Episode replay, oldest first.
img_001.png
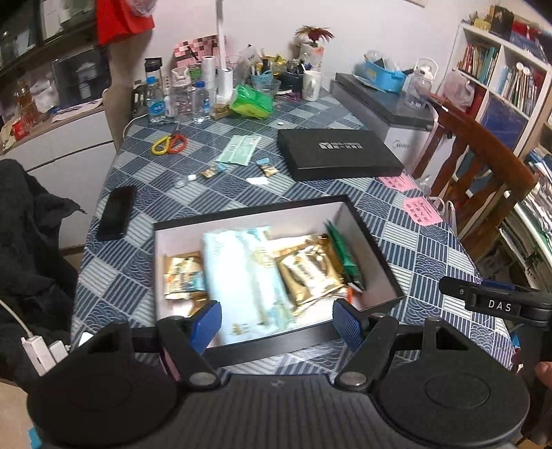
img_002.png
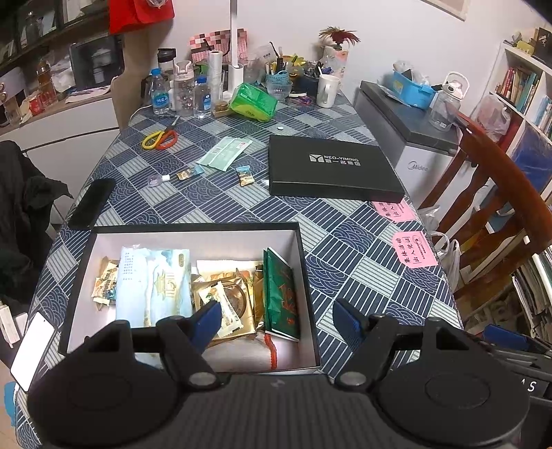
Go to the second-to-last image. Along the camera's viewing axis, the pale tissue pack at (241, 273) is 30.9 cm out.
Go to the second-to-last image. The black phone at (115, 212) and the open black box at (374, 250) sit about 53.7 cm from each other.
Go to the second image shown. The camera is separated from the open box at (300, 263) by 33.6 cm.
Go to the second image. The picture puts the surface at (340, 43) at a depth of 84.9 cm.
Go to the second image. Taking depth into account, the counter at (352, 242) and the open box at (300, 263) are 20.8 cm apart.
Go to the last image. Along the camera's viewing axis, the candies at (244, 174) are 58.6 cm out.
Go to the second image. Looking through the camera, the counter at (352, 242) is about 50.4 cm away.
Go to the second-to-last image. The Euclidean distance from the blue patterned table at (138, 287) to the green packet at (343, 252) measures 35.9 cm.
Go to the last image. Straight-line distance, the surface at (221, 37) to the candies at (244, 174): 75.8 cm.
